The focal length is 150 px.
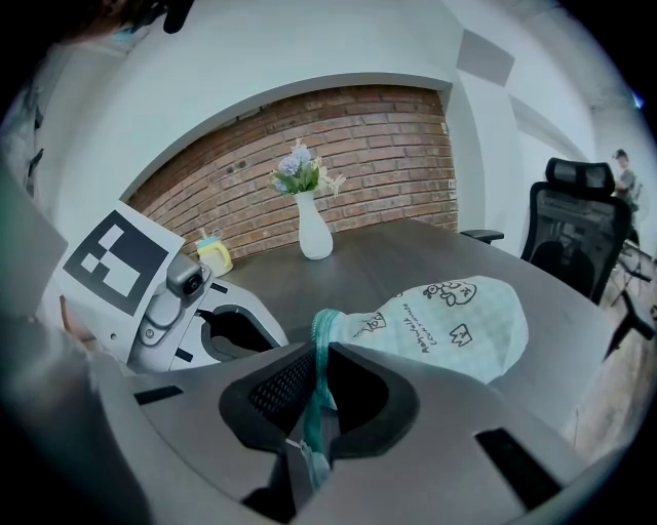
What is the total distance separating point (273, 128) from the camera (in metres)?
0.546

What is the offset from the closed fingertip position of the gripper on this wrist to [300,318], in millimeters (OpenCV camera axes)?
(-35, 33, 147)

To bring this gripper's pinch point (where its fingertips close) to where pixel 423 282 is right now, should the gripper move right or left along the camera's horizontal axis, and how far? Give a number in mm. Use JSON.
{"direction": "right", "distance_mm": 185}

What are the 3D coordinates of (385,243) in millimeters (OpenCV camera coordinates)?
(194, -77, 473)

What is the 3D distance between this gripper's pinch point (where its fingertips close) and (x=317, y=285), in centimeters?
23.5

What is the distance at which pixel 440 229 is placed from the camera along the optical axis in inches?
18.74

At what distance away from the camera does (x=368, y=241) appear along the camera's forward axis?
52.6 cm

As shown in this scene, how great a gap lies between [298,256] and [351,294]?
328mm

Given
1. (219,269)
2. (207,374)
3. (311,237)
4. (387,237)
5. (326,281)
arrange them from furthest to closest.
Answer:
(219,269)
(387,237)
(311,237)
(326,281)
(207,374)

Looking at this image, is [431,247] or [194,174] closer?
[431,247]

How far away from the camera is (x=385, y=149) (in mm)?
594

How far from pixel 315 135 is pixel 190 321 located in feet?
2.607

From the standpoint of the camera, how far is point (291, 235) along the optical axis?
752mm

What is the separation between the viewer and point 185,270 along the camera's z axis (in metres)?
0.087

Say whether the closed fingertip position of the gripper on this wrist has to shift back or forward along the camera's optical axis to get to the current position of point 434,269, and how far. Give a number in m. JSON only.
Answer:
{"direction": "forward", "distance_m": 0.172}

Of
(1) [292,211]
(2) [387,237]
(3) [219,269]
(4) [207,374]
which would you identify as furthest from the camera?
(1) [292,211]

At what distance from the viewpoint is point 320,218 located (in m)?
0.453

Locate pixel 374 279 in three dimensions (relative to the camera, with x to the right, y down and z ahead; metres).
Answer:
(0.100, 0.025, 0.307)

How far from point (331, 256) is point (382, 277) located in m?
0.207

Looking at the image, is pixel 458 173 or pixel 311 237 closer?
pixel 311 237

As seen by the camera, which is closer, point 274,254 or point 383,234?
point 383,234

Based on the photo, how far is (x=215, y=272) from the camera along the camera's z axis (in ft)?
1.885

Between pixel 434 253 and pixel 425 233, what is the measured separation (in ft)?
0.590

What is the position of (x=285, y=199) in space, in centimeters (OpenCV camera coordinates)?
(-18.4, -32.1, 68.4)

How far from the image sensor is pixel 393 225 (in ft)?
2.152

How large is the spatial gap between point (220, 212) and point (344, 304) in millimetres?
799

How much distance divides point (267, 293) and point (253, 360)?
30.3 cm
